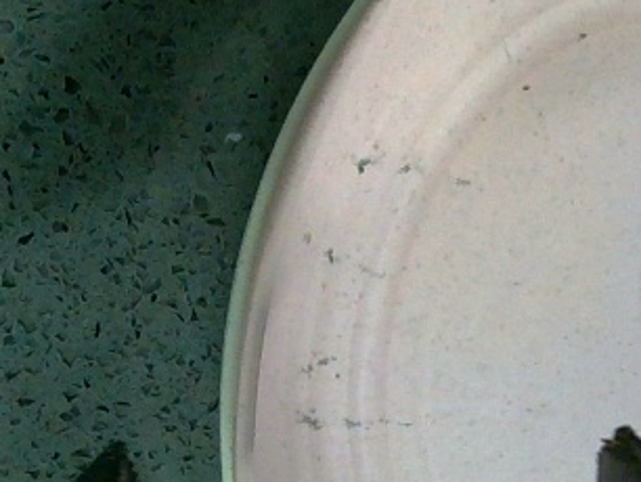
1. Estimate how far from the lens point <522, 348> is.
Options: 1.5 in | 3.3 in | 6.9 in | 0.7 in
6.9 in
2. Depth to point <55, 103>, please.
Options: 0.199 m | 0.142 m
0.142 m
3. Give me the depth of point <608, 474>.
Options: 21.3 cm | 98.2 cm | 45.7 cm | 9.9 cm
9.9 cm
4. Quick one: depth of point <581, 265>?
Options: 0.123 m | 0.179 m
0.179 m
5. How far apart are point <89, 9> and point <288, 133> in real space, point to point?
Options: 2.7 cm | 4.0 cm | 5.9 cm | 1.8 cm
4.0 cm
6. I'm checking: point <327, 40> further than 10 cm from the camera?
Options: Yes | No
Yes
